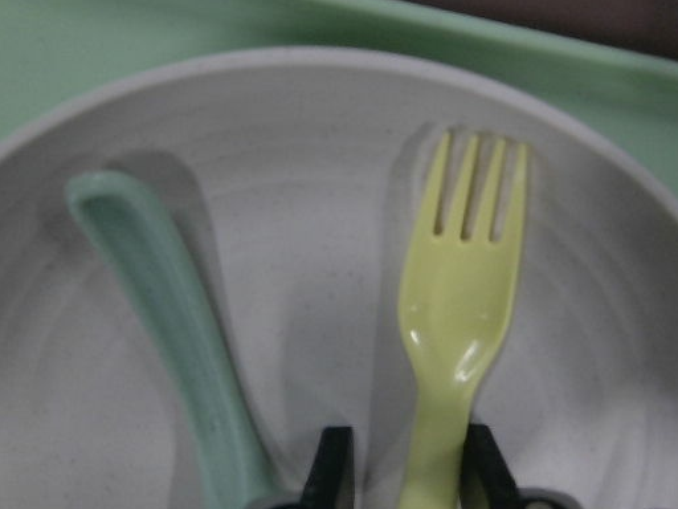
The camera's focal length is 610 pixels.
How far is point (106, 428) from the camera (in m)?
0.151
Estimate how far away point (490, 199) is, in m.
0.130
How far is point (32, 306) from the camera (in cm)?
13.8
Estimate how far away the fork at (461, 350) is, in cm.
13.8
